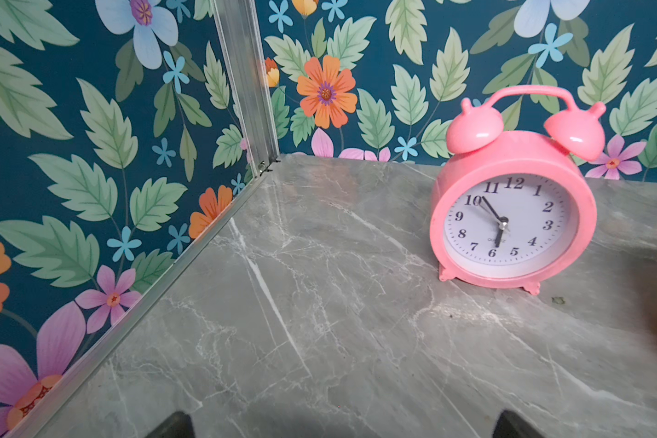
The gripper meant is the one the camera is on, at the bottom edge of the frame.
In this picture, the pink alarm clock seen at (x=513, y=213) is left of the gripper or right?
right
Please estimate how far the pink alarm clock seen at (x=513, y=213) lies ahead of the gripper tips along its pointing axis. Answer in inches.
5.7 inches
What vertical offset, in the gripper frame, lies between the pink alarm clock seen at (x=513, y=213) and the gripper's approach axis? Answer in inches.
up 0.5 inches
